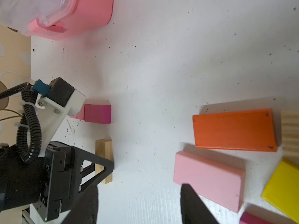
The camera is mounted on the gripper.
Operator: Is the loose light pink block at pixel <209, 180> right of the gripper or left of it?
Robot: Right, that's it.
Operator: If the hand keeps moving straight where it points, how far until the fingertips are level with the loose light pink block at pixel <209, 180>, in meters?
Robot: Roughly 0.039 m ahead of the tips.
